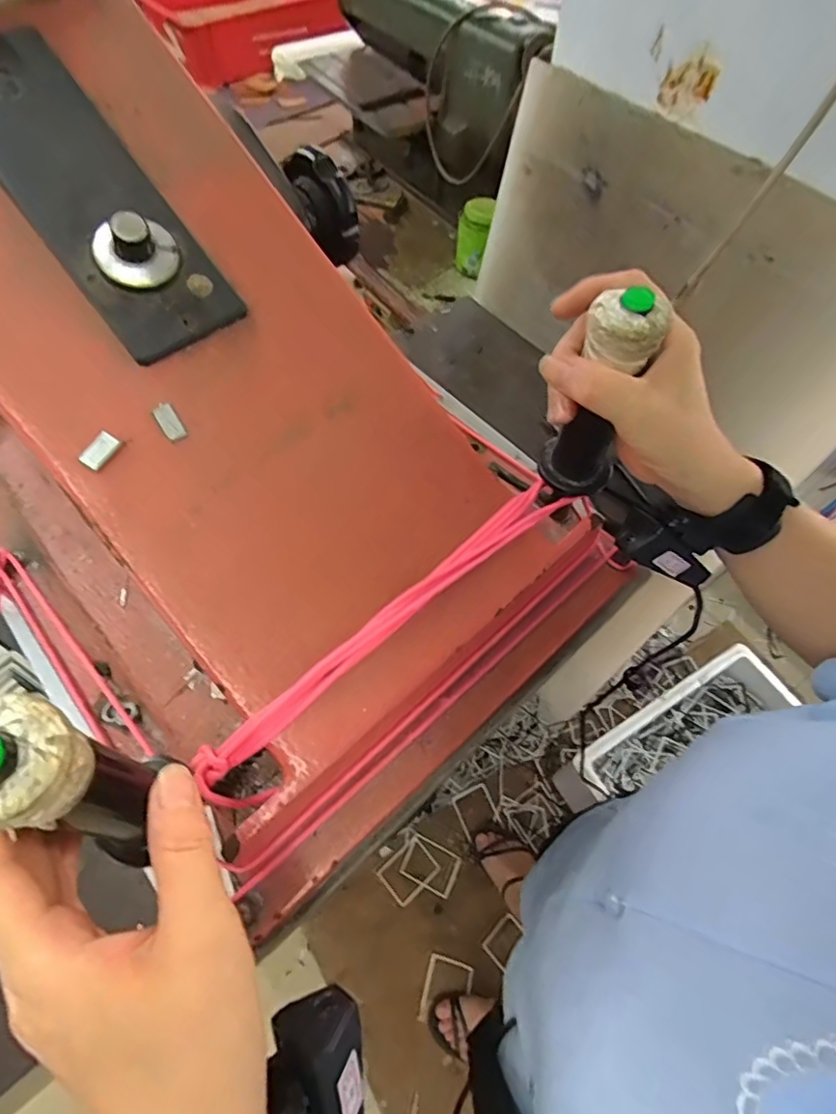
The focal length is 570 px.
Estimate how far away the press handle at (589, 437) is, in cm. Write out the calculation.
Endpoints: (644, 285), (554, 491)
Physical span ≈ 13.3 cm
Span in the image = √((644 − 554)² + (491 − 285)²) = 225 px
Depth = focal length × physical span / span in the image = 570 × 13.3 / 225 = 33.7 cm
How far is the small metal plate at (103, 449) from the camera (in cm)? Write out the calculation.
Endpoints: (114, 436), (86, 467)
Physical span ≈ 2.2 cm
Span in the image = √((114 − 86)² + (467 − 436)²) = 42 px
Depth = focal length × physical span / span in the image = 570 × 2.2 / 42 = 29.9 cm
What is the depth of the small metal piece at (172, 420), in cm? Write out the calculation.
Endpoints: (158, 405), (181, 440)
Physical span ≈ 2.3 cm
Span in the image = √((181 − 158)² + (440 − 405)²) = 42 px
Depth = focal length × physical span / span in the image = 570 × 2.3 / 42 = 31.2 cm
